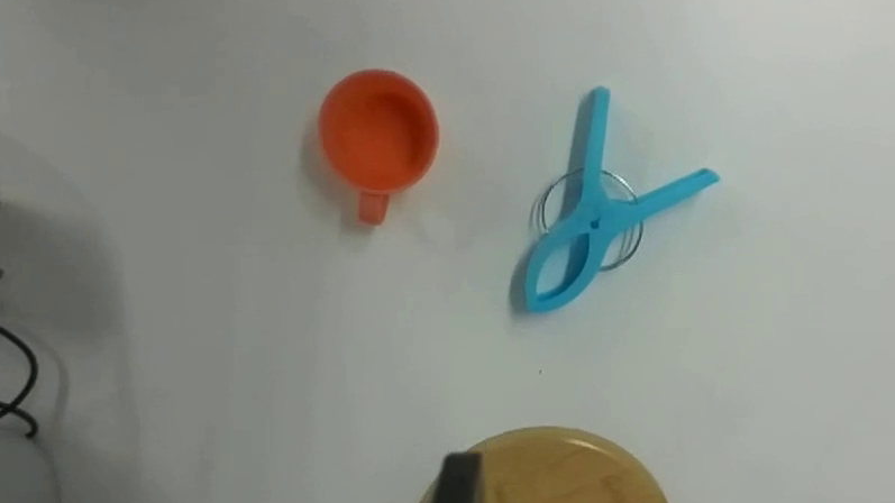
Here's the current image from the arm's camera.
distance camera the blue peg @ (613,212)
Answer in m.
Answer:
0.440 m
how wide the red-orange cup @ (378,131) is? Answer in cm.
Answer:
6.0 cm
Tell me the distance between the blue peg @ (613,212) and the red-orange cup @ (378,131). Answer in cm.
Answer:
12.8 cm
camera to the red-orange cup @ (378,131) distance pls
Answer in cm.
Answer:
42.0 cm
